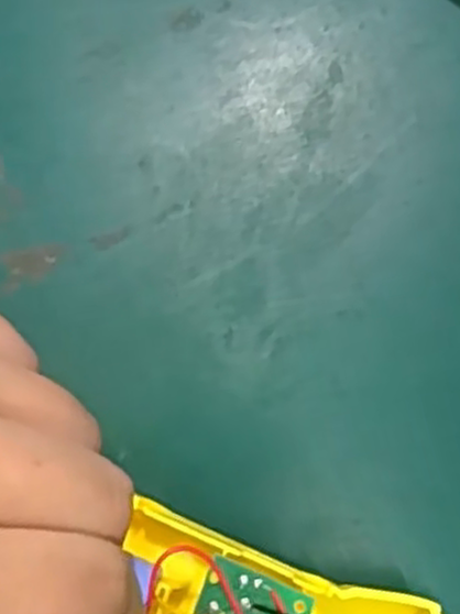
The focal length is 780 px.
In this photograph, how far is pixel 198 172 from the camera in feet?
0.799

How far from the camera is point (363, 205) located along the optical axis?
0.789ft

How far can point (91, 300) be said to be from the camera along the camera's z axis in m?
0.237

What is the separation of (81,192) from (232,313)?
61mm

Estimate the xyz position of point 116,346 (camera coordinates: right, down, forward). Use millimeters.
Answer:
(-33, 11, 234)

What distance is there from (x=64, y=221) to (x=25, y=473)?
110 mm

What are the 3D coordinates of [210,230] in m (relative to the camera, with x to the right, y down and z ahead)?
(-0.006, -0.024, 0.241)

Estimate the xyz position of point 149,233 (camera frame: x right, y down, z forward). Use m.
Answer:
(-0.025, -0.023, 0.240)

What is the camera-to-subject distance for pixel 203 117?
0.248 metres

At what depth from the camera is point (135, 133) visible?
248 mm

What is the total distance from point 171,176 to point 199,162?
1.0cm

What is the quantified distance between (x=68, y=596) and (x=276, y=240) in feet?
0.408

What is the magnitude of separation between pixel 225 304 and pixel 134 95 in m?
0.077

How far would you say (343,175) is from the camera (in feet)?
0.795

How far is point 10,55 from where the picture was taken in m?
0.252

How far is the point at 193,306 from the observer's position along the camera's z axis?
237 millimetres

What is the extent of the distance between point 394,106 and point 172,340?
0.104 metres

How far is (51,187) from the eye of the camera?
0.244m
